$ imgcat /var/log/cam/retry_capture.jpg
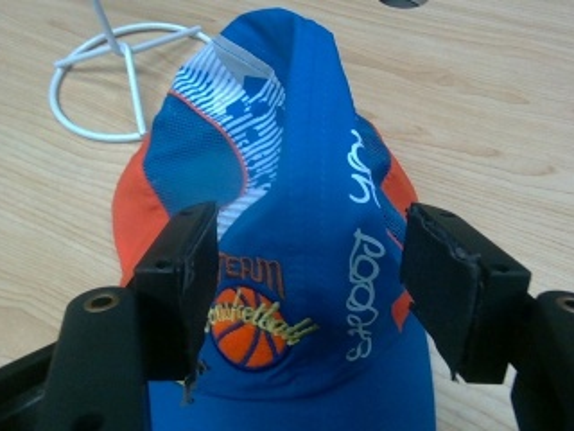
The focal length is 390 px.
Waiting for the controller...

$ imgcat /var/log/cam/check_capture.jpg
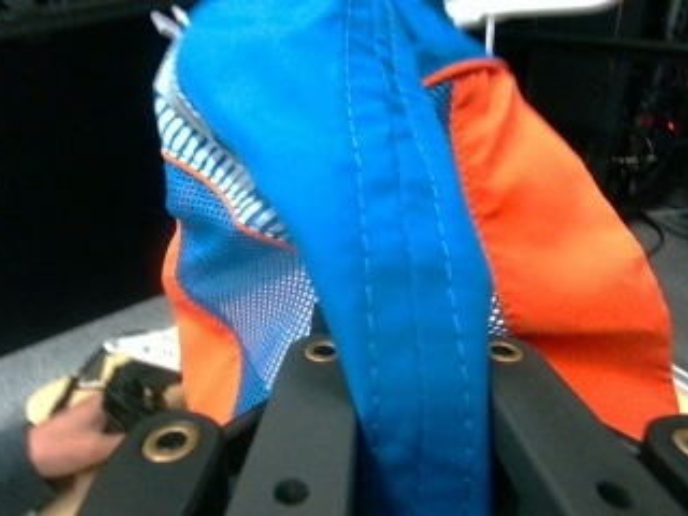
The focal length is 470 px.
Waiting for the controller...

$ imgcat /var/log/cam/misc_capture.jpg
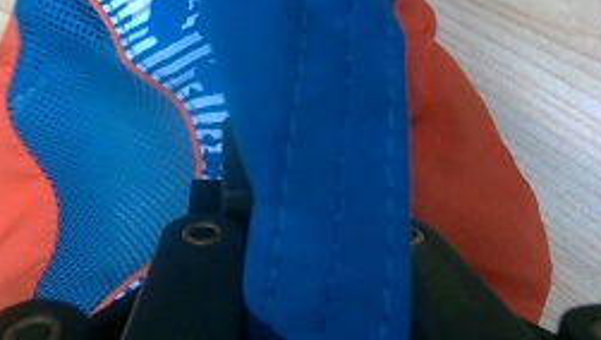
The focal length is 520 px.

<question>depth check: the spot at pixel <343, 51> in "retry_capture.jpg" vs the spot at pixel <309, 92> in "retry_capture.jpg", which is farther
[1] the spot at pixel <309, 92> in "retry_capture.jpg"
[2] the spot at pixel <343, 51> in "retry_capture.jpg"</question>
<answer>[2]</answer>
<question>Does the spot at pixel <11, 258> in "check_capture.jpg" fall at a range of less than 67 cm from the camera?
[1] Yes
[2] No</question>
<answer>[2]</answer>
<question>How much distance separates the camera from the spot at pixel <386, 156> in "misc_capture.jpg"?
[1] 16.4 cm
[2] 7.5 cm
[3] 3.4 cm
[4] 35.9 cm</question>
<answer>[2]</answer>
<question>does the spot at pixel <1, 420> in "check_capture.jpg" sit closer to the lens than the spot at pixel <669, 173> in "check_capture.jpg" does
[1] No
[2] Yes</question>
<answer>[2]</answer>
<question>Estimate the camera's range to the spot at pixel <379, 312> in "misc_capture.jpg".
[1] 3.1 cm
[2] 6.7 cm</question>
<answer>[2]</answer>
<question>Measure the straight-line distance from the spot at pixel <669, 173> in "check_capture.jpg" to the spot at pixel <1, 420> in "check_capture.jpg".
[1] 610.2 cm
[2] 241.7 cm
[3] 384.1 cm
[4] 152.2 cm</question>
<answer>[2]</answer>
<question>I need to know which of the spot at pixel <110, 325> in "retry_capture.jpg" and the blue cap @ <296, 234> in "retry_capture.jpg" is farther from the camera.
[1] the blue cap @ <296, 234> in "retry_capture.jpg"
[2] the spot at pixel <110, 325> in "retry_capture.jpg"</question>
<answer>[1]</answer>
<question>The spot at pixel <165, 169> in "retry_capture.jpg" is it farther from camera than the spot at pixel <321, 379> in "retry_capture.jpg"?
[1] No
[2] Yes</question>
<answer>[2]</answer>
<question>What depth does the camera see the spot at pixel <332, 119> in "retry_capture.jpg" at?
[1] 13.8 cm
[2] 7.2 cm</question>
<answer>[1]</answer>
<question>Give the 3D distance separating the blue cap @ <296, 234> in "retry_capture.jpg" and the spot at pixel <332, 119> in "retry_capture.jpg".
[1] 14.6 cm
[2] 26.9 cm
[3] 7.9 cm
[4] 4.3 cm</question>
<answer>[4]</answer>
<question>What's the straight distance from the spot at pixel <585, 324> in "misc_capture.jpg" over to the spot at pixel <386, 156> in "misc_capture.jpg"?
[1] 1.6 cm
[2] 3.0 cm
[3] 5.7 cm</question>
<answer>[2]</answer>
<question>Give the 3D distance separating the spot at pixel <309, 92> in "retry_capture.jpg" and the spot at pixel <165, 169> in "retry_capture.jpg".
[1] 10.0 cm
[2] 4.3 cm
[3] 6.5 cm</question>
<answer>[1]</answer>
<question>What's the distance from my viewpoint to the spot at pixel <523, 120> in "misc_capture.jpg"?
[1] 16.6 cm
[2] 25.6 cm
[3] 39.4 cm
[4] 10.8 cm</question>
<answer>[1]</answer>
